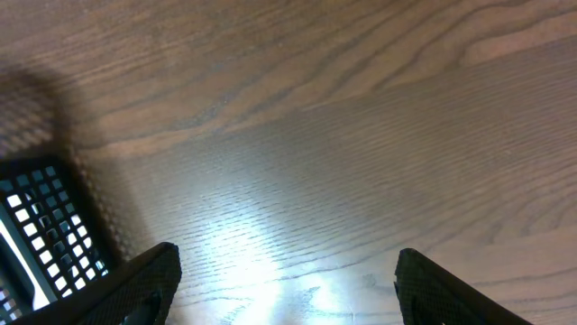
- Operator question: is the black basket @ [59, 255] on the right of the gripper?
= No.
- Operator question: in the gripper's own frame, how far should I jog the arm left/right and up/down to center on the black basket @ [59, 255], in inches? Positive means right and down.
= (-7.3, 3.8)
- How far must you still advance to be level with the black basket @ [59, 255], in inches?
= 4.3
